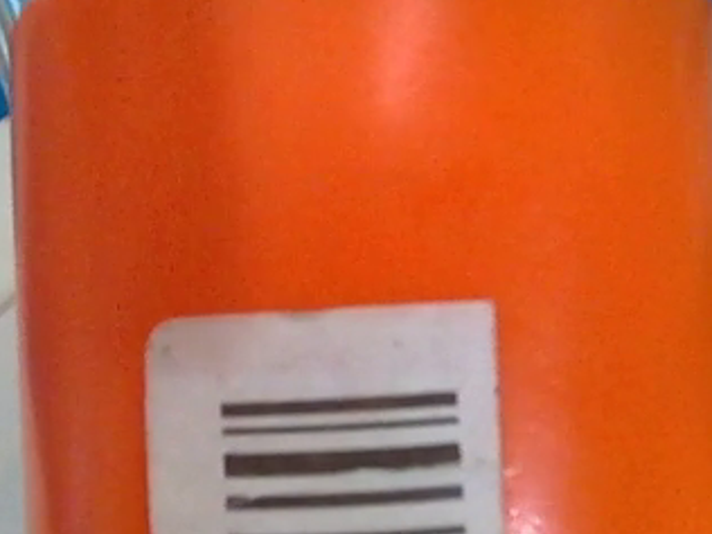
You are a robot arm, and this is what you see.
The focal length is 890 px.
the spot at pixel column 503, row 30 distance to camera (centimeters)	5.5
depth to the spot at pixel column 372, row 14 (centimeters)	5.4
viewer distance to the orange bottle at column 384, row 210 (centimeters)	5.4
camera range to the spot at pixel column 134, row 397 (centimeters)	5.6
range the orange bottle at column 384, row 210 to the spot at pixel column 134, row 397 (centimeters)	2.0
